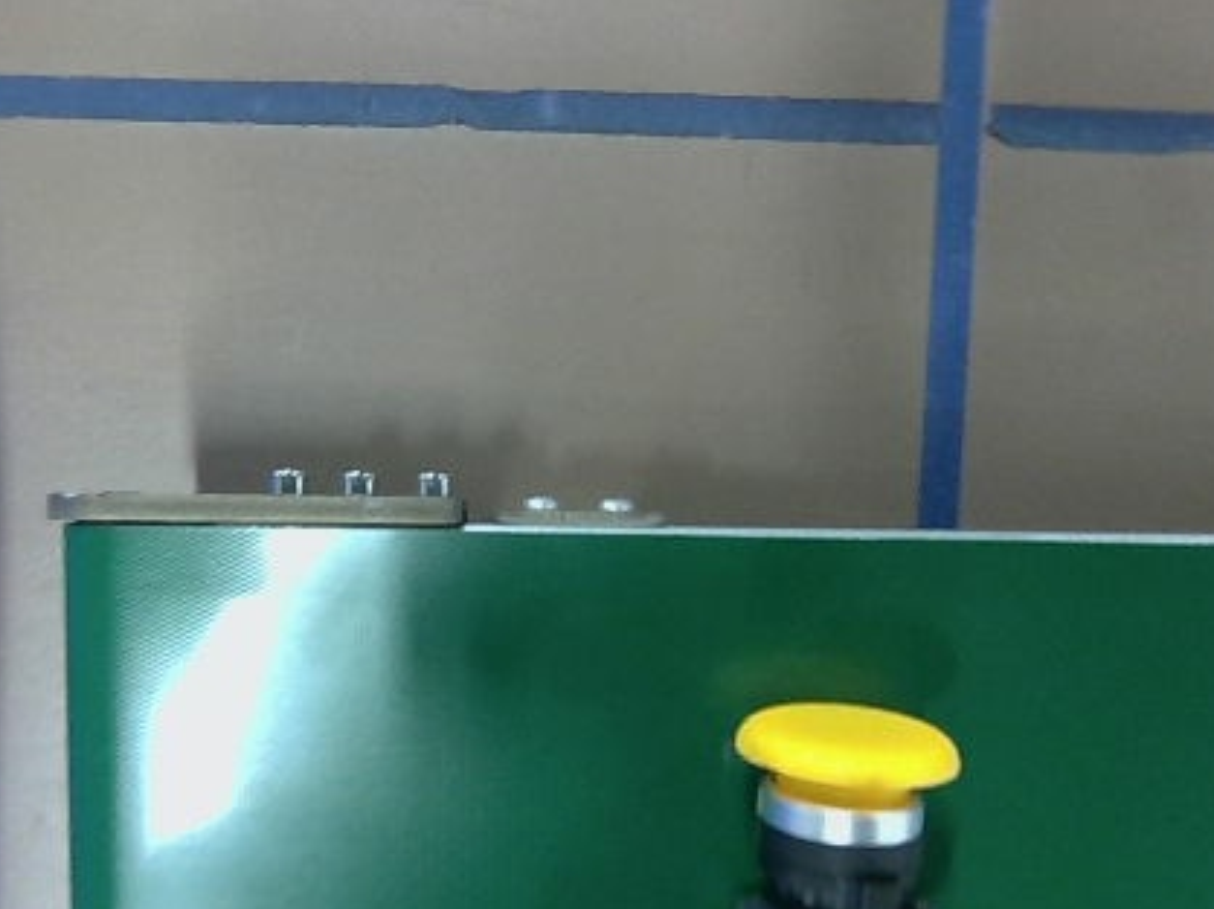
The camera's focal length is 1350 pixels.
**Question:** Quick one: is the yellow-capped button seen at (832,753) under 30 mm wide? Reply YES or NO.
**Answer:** YES

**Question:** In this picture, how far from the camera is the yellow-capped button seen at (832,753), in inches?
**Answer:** 10.0 in

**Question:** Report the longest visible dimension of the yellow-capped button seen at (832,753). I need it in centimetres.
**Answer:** 4.1 cm

